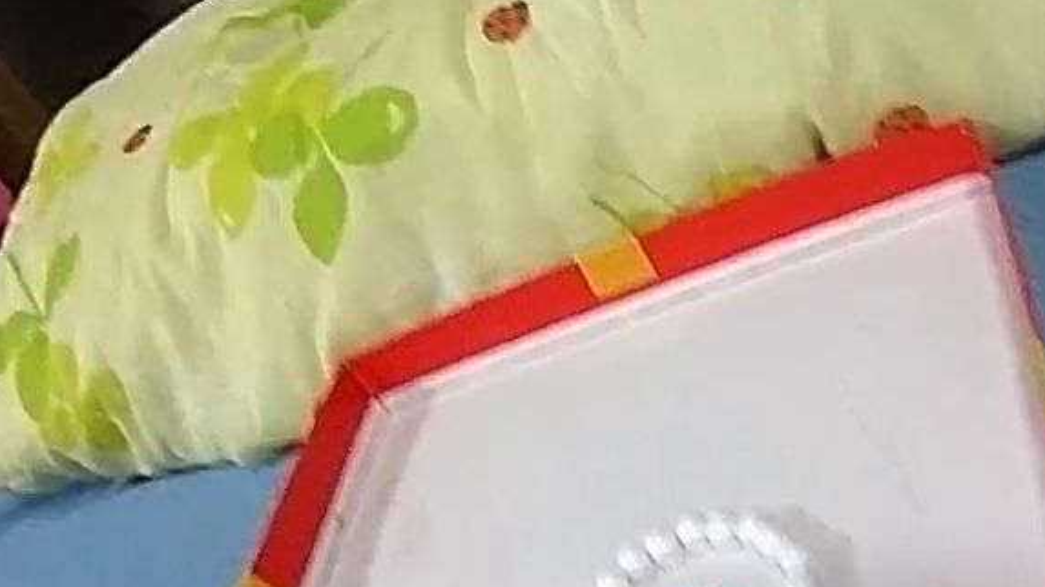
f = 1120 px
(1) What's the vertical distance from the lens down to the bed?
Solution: 21.9 centimeters
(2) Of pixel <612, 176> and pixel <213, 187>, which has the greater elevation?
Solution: Pixel <213, 187>
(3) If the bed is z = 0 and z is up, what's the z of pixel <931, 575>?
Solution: 0.0 centimeters
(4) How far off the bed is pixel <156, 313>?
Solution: 6.9 centimeters
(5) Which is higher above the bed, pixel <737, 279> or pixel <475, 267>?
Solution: Pixel <475, 267>
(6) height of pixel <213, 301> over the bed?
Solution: 6.2 centimeters
